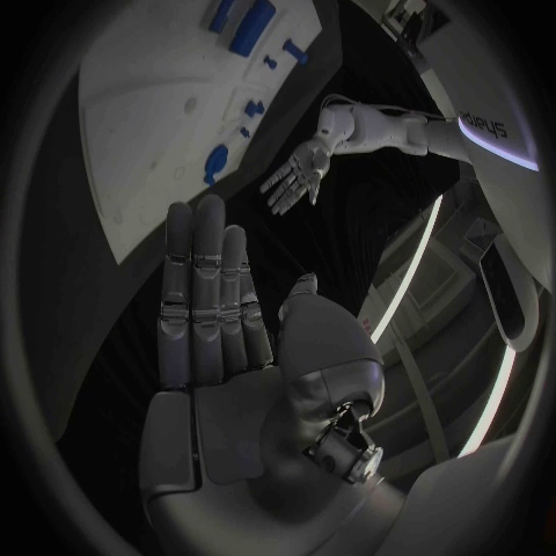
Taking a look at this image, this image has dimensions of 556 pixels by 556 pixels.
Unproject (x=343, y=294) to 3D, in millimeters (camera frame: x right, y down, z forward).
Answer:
(612, 124, 1293)

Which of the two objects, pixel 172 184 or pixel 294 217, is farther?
pixel 294 217

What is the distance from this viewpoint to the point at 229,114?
0.208 meters

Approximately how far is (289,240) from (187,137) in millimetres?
826

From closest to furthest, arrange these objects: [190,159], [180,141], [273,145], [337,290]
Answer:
[180,141]
[190,159]
[273,145]
[337,290]

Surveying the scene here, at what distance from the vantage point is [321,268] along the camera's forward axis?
3.656 feet

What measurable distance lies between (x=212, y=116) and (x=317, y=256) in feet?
3.243

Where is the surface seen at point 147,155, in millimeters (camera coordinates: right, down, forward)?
(-143, -110, 121)

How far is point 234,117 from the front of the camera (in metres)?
0.227

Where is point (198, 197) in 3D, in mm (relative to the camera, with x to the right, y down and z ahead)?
(-188, -160, 345)

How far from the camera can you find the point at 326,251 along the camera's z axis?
109.0 centimetres

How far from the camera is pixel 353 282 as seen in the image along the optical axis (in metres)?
1.316

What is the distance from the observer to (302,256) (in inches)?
40.47

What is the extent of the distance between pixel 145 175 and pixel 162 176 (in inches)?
1.64

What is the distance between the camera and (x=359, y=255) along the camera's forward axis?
1.236 m

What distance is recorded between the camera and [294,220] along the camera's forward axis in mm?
934

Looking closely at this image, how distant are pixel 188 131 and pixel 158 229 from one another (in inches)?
7.01

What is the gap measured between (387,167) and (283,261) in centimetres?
106.8

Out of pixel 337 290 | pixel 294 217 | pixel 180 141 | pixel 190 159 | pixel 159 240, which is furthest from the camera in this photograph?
pixel 337 290

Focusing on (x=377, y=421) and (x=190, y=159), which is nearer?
(x=190, y=159)

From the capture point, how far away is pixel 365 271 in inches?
52.88

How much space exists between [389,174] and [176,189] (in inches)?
57.48

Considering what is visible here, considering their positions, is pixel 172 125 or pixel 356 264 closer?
pixel 172 125
